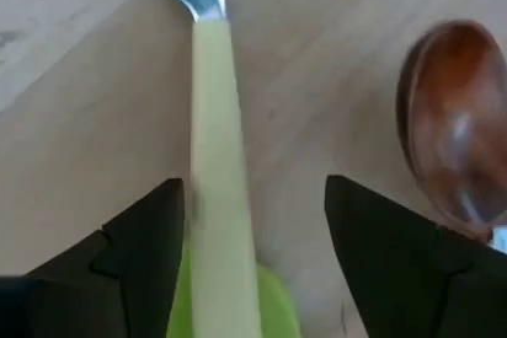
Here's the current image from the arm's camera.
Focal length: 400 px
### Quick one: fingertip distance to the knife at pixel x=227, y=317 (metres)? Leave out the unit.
0.033

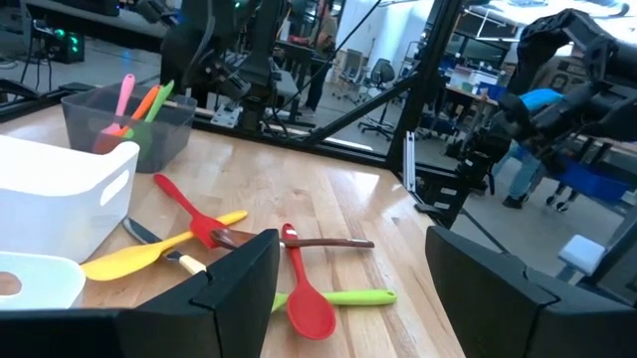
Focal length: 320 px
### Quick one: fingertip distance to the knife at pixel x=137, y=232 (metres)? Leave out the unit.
0.314

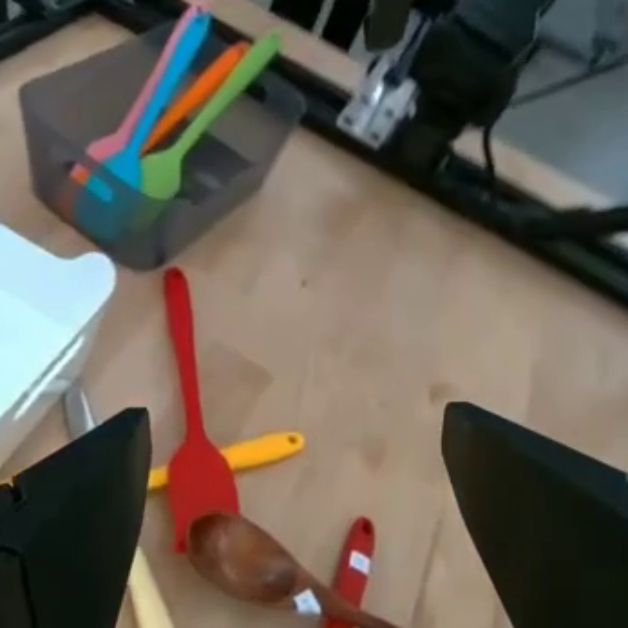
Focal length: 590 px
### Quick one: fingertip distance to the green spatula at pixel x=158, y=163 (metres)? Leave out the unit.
0.372

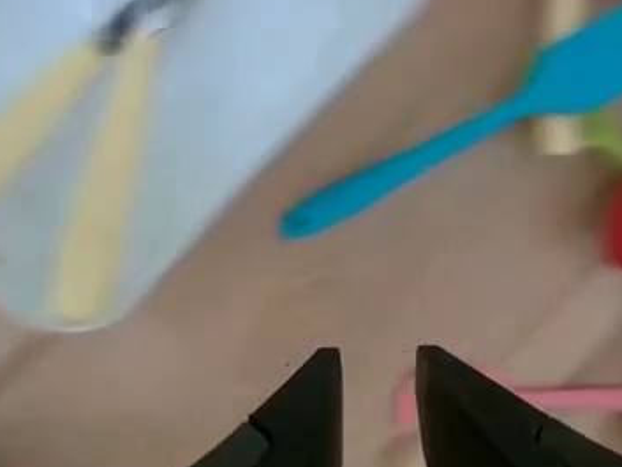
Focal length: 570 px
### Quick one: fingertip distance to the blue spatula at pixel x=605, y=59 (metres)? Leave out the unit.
0.240

